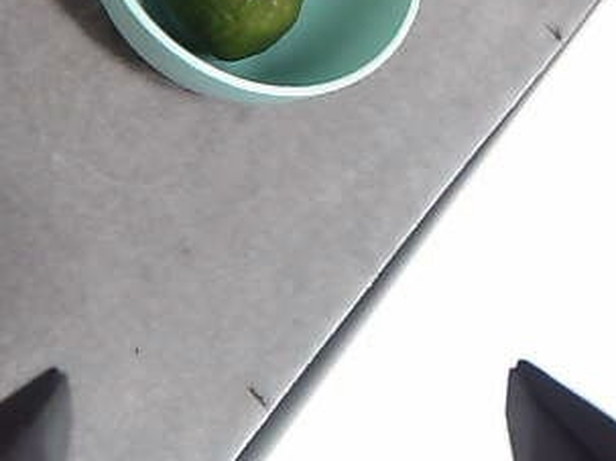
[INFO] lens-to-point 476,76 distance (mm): 394
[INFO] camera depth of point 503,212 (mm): 386
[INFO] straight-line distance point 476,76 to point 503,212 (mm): 60
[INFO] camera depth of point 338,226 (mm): 350
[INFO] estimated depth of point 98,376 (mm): 300
